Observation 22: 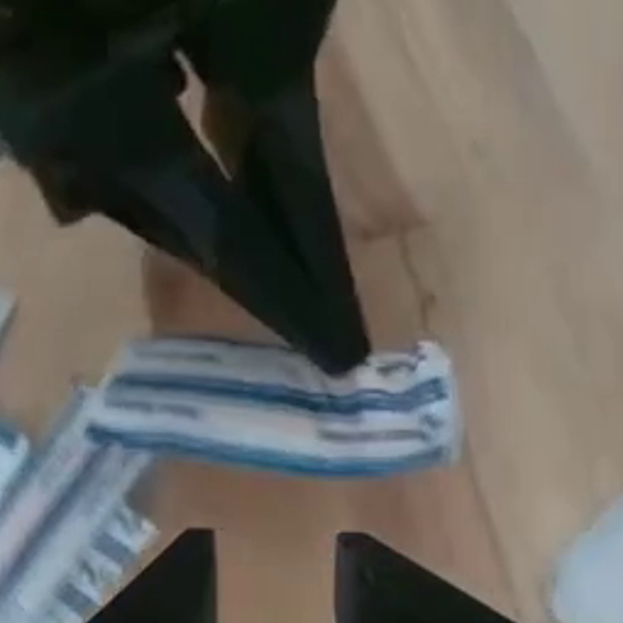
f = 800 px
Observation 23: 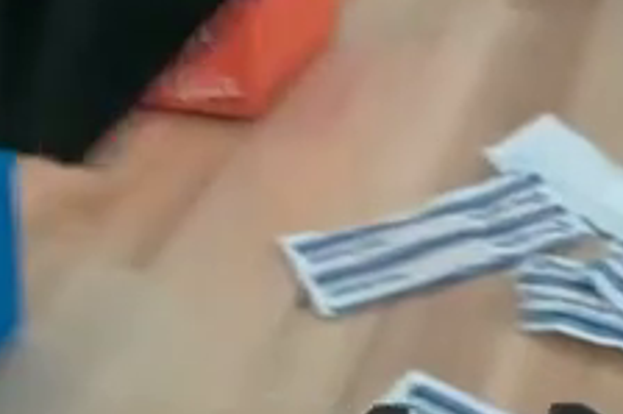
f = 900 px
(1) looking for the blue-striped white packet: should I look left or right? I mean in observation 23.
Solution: Right
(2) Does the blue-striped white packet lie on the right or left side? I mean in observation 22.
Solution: Left
